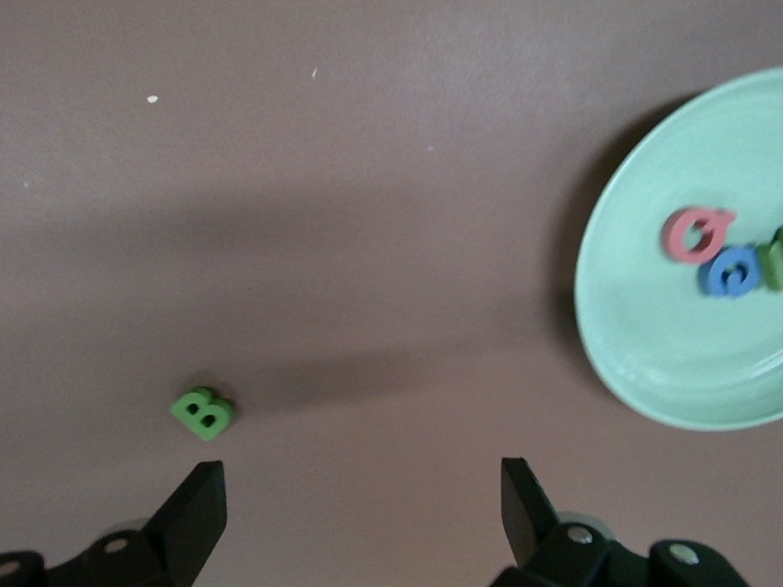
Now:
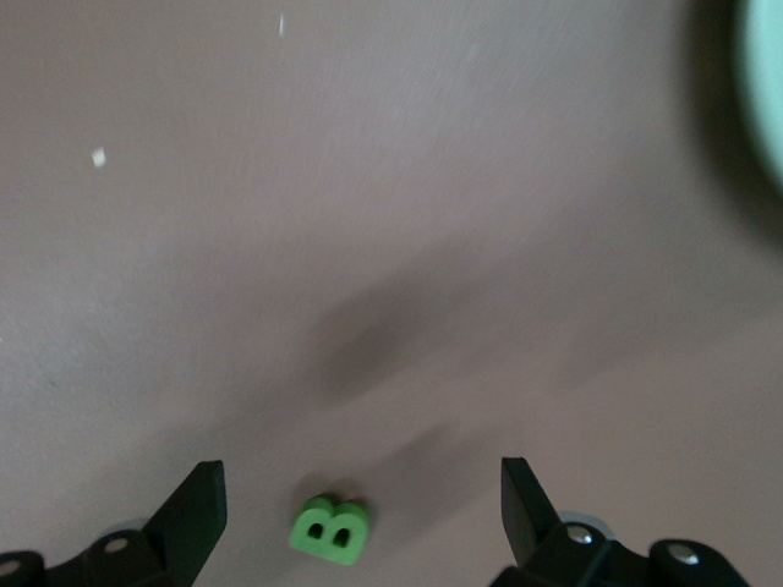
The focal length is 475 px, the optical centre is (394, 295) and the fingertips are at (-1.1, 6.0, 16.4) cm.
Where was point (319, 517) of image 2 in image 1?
[198, 400]
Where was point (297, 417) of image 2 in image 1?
[213, 328]
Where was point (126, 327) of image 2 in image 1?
[120, 217]
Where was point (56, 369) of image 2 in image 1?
[57, 223]
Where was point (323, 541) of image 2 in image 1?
[195, 417]
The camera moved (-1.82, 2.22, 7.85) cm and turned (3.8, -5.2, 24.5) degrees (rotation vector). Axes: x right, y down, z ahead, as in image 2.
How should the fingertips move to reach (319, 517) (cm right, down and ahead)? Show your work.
Match in image 1: (198, 400)
Lens distortion: small
Corrected for the turn = (198, 400) rotated by (-3.8, 5.2, -24.5) degrees = (308, 492)
Shift in y = 492 - 517 = -25 px
Pixels from centre = 492 - 295 = 197 px
Depth = (focal length × move down - pixels from centre × move ahead) / shift = (475 × 2.22 - 197 × 7.85) / (-25) = (1054.5 - 1546.45) / (-25) = -491.95 / (-25) = 19.7 cm
Right of the camera = (x - centre x) × depth / focal length = (319 - 394) × 19.7 / 475 = -3.1 cm
Down from the camera = (y - centre y) × depth / focal length = (517 - 295) × 19.7 / 475 = 9.2 cm
From the fingertips = (right, down, depth) - fingertips = (-3.1, 9.2, 19.7) - (-1.1, 6.0, 16.4) = (-2.0, 3.2, 3.3) cm
Between the fingers? no
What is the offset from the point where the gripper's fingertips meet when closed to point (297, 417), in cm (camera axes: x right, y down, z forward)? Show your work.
Match in image 1: (213, 328)
Lens distortion: small
Corrected for the turn = (213, 328) rotated by (-3.8, 5.2, -24.5) degrees = (294, 420)
Shift in x = 294 - 297 = -3 px, too small to triangulate
Depth by eye ≈ 19.8 cm
Right of the camera = (x - centre x) × depth / focal length = (297 - 394) × 19.8 / 475 = -4.0 cm
Down from the camera = (y - centre y) × depth / focal length = (417 - 295) × 19.8 / 475 = 5.1 cm
From the fingertips = (right, down, depth) - fingertips = (-4.0, 5.1, 19.8) - (-1.1, 6.0, 16.4) = (-2.9, -0.9, 3.4) cm
Between the fingers? no
